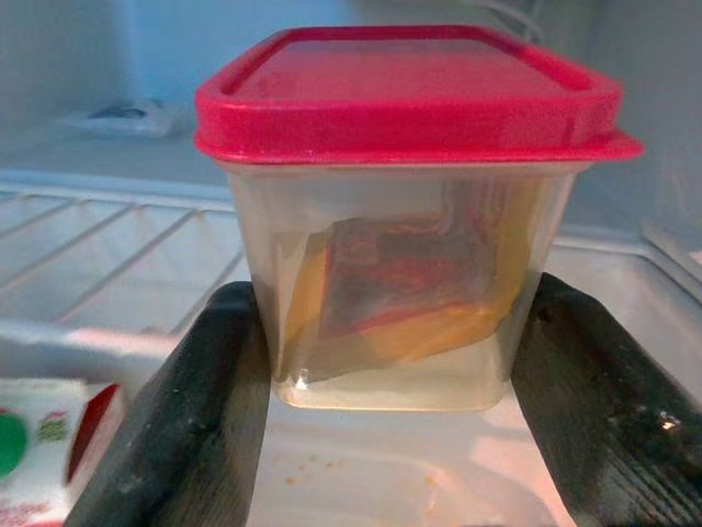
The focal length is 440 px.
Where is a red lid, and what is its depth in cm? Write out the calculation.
Position in the image: (330, 107)
Edges: (196, 96), (621, 93)
Apparent size = √((621 - 196)² + (96 - 93)²) = 425 px
Physical size ≈ 5.7 cm
Distance from the camera = focal length × physical size / apparent size = 440 × 5.7 / 425 = 5.9 cm
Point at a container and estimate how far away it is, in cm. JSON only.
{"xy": [403, 161], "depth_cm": 6.0}
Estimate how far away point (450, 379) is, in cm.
8.8
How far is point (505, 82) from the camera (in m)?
0.085
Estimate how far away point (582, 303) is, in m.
0.075
